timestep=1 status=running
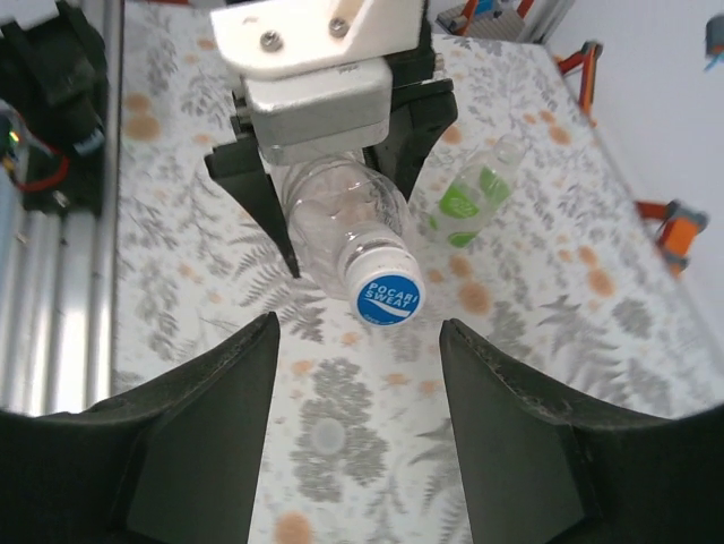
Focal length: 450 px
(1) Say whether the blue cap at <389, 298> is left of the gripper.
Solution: No
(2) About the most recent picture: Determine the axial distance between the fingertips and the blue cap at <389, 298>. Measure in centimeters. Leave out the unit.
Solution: 2.0
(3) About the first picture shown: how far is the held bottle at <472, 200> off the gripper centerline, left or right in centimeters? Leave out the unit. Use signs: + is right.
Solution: 11.2
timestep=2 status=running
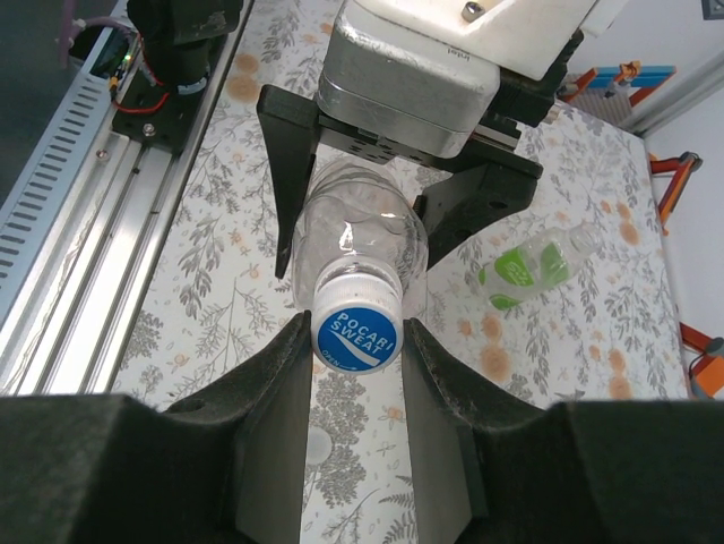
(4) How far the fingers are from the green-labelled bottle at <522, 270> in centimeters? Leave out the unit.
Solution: 35.4
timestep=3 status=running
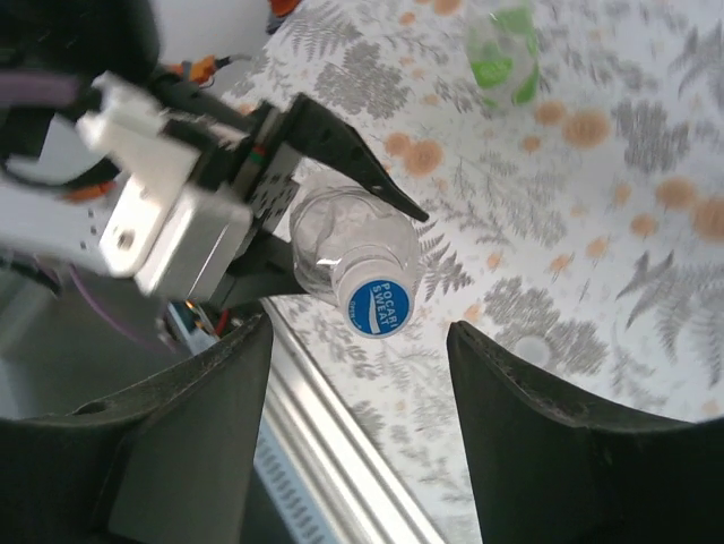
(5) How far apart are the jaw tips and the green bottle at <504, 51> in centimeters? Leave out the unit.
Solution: 35.3
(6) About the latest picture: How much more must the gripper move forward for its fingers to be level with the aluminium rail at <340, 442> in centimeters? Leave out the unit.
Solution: 8.5
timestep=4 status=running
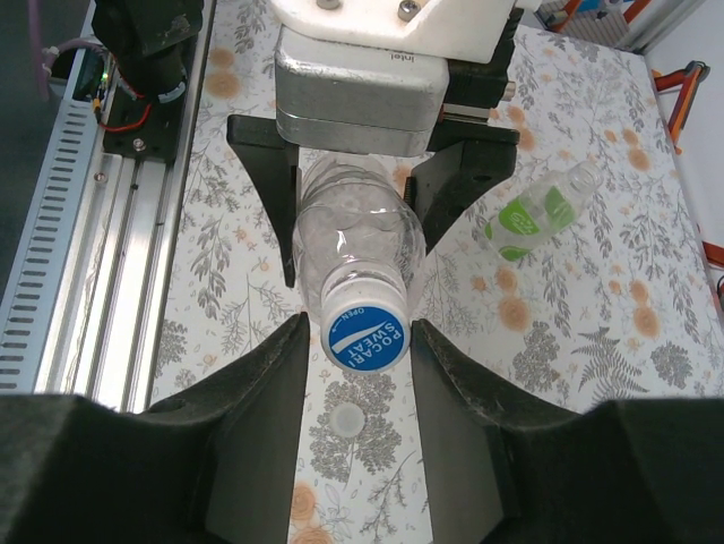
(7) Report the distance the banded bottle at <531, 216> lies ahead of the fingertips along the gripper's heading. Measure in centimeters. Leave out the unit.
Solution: 25.2
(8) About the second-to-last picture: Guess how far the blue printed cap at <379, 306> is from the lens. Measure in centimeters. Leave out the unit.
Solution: 17.5
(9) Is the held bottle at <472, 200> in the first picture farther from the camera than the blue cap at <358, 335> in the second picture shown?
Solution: Yes
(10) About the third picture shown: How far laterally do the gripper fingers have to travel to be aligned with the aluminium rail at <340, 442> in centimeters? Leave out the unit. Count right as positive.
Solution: -2.5
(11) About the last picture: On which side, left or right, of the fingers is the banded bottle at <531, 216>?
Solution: right
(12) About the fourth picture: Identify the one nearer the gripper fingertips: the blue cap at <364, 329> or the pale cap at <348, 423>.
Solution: blue cap
